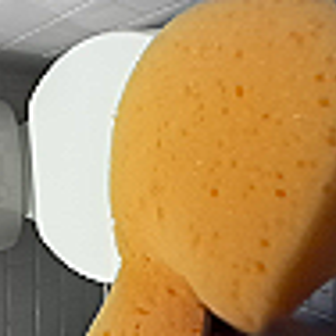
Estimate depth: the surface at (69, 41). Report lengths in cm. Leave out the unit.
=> 60
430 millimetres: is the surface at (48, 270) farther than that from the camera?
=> yes
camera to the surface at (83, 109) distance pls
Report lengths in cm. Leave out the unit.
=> 49
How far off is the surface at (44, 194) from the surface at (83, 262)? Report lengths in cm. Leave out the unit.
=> 16
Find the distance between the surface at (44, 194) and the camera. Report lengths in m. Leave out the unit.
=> 0.59
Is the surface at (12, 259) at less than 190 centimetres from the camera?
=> yes
